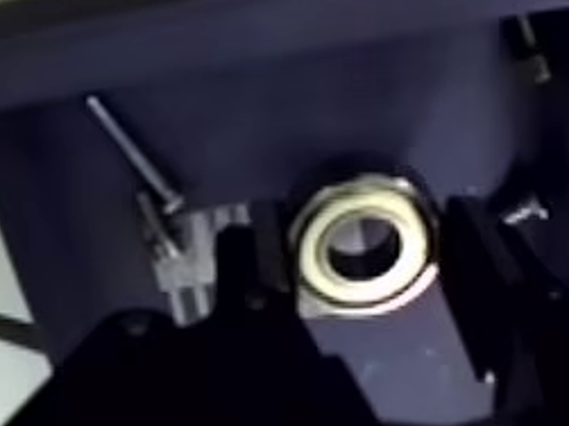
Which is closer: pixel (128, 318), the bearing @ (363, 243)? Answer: pixel (128, 318)
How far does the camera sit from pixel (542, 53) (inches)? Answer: approx. 7.1 inches
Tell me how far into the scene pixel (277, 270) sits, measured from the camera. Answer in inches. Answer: approx. 5.8 inches
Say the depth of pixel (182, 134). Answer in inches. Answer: approx. 7.5 inches
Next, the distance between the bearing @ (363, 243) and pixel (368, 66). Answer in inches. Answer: approx. 1.5 inches
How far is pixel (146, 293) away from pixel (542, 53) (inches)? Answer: approx. 4.3 inches
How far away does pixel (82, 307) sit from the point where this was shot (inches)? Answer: approx. 7.8 inches
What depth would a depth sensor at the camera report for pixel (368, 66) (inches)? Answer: approx. 7.4 inches
